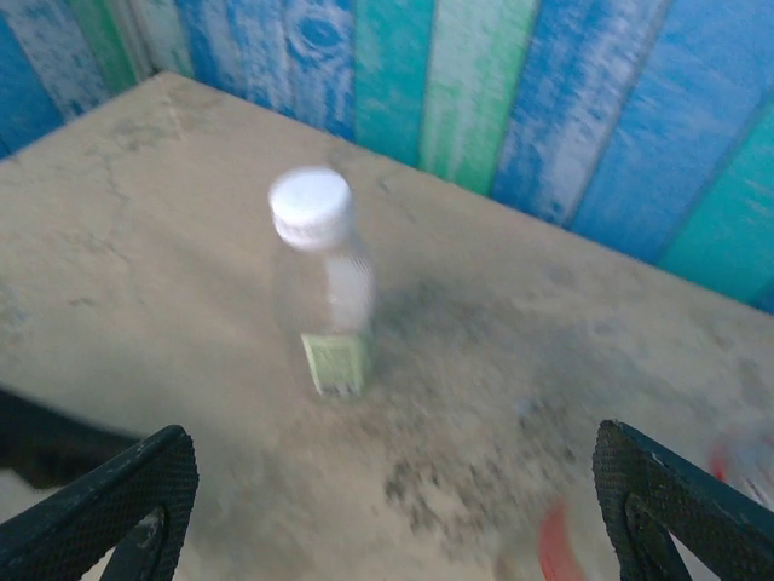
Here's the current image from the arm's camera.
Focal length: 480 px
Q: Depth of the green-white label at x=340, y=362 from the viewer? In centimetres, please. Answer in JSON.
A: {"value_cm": 30}
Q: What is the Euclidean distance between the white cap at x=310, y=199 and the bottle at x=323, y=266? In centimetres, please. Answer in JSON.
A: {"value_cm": 4}
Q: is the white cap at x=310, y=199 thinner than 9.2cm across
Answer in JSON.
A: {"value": true}
